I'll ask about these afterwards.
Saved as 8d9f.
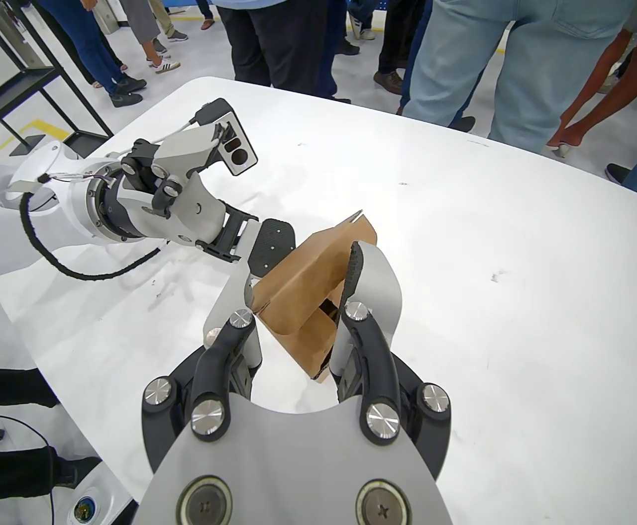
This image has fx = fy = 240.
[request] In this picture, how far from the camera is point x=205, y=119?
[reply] 21.3 centimetres.
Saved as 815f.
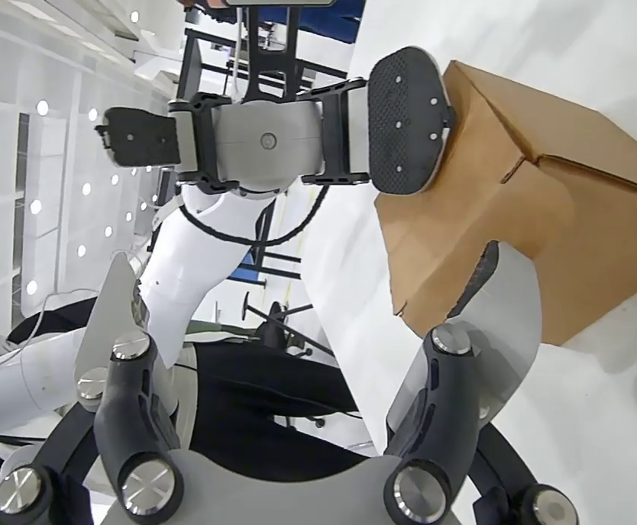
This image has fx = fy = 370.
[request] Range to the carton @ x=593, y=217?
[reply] 11.9 centimetres.
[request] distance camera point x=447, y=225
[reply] 13.6 centimetres.
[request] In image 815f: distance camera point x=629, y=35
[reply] 15.6 centimetres.
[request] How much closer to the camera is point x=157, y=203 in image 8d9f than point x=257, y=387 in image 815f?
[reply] 82.1 centimetres.
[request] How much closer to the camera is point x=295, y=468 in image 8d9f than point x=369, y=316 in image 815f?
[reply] 34.4 centimetres.
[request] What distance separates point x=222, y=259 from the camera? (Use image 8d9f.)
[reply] 20.6 centimetres.
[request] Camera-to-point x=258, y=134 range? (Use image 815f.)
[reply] 18.0 centimetres.
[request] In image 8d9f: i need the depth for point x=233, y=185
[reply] 36.1 centimetres.
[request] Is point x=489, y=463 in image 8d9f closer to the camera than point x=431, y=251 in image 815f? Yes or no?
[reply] No.
